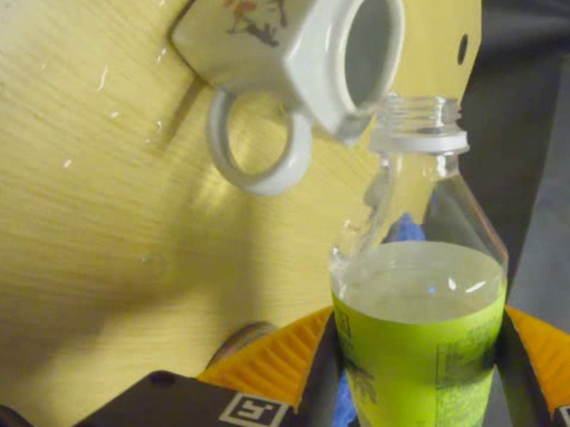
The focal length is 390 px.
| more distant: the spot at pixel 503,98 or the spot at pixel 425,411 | The spot at pixel 503,98 |
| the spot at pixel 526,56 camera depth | 65.2 cm |
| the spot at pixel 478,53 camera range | 70.6 cm |
